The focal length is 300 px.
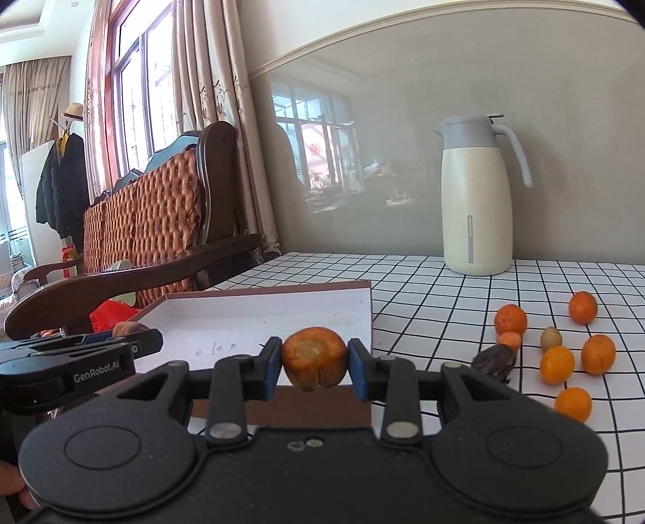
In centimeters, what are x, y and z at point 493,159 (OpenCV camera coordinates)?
(28.4, -18.4, 39.6)

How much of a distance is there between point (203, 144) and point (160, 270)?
1.174 ft

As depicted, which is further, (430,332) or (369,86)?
(369,86)

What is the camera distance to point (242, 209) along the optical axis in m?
0.825

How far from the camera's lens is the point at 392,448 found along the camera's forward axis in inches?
2.04

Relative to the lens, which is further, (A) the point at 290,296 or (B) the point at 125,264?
(B) the point at 125,264

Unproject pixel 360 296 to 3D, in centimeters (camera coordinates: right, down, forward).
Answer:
(5.8, 2.9, 38.8)

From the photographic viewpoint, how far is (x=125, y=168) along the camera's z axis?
1.677 metres

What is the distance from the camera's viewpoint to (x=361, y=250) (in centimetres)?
73.0

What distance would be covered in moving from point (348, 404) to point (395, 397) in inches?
5.70

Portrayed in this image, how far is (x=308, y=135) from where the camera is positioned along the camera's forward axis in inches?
28.08

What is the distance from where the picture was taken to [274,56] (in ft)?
2.282

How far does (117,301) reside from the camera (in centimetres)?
80.3

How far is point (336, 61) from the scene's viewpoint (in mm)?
596

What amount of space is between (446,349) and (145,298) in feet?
3.168

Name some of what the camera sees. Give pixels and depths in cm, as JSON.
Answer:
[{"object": "small yellowish fruit", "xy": [550, 337], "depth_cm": 22.3}, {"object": "cream thermos jug", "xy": [476, 198], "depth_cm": 41.8}, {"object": "dark wrinkled fruit", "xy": [494, 359], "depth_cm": 21.2}]

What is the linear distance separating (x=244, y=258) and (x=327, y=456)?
2.598 feet

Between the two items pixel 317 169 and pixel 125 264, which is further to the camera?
pixel 125 264
